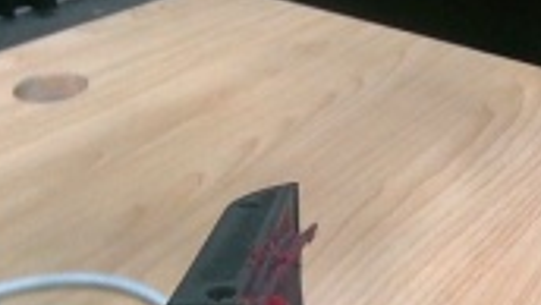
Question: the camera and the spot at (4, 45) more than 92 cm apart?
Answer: yes

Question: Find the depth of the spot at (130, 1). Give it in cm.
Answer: 258.5 cm

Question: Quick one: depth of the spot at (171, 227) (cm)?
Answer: 36.1 cm

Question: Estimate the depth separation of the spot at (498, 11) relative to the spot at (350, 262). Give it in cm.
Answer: 101.4 cm

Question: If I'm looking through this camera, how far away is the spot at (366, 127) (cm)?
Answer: 44.9 cm

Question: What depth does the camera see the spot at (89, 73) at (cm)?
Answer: 53.4 cm

